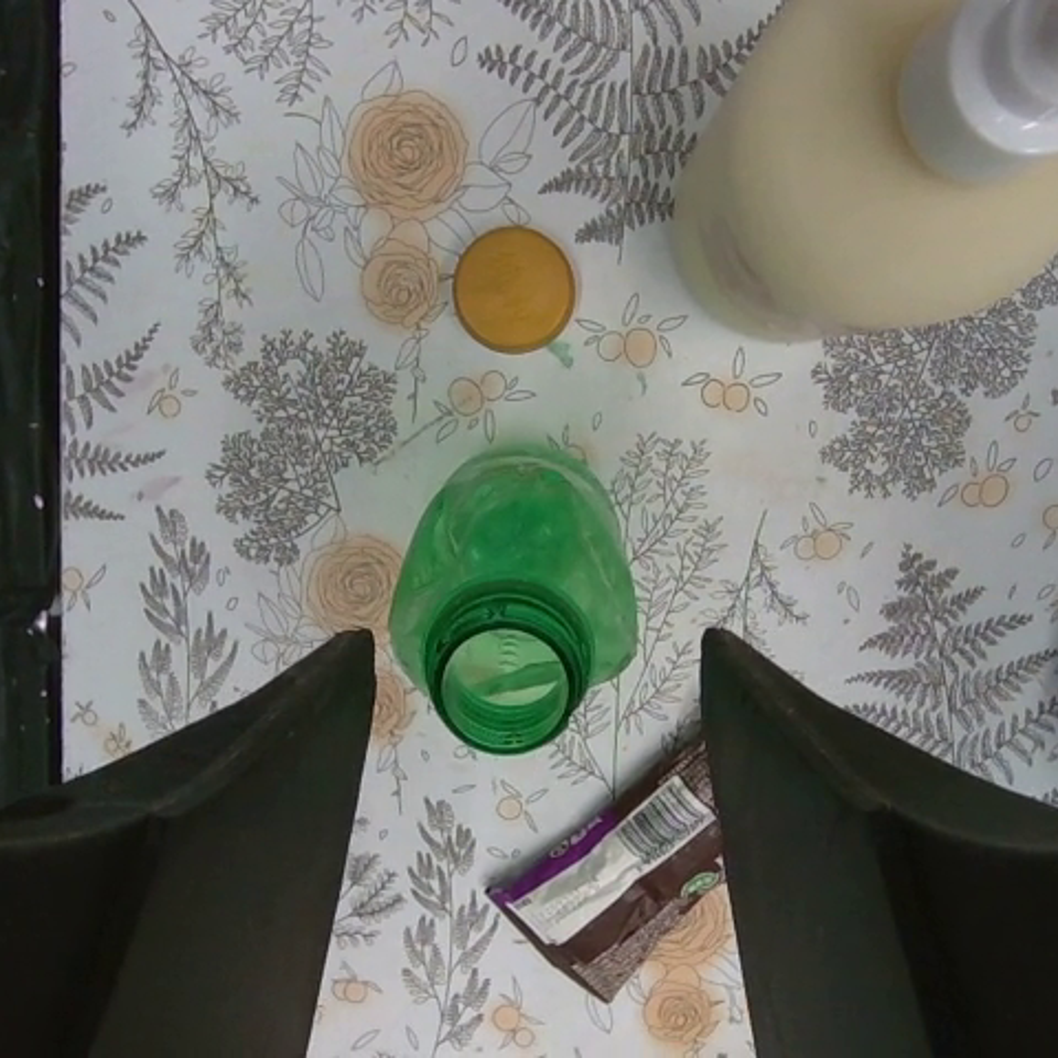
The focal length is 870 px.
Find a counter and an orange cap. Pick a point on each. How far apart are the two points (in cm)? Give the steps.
Counter: pixel (168, 331), depth ~ 29.1 cm
Orange cap: pixel (512, 289), depth ~ 27.8 cm
Difference in the image plane ~ 11.7 cm
Depth difference = 29.1 - 27.8 = 1.3 cm
Distance = sqrt(difference in the image plane**2 + depth difference**2) = sqrt(11.7**2 + 1.3**2) = 11.8 cm
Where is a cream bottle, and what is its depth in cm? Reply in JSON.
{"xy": [873, 199], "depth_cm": 16.5}
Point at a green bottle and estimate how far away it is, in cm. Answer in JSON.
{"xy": [510, 596], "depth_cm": 15.8}
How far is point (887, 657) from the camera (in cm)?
30.9
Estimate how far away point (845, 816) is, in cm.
7.6
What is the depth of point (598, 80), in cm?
27.6
